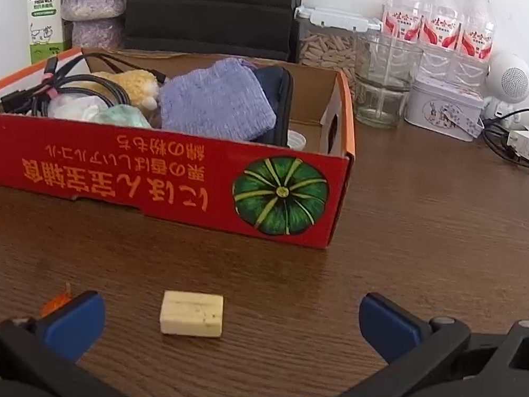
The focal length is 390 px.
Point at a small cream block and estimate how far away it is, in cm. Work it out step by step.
Location: (186, 313)
Endpoints: (160, 311), (222, 316)
Size in pixels = sqrt((222 - 160)^2 + (316 - 311)^2) = 62 px
Real size: about 3.1 cm
Depth = focal length * real size / size in pixels = 390 * 3.1 / 62 = 19.5 cm
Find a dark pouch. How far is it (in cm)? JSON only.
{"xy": [277, 82], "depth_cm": 30.0}
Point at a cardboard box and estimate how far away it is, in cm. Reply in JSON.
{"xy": [178, 177], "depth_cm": 24.8}
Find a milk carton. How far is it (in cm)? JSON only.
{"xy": [49, 32], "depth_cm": 59.7}
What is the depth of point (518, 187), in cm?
36.2
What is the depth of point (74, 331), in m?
0.100
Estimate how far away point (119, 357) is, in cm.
17.8
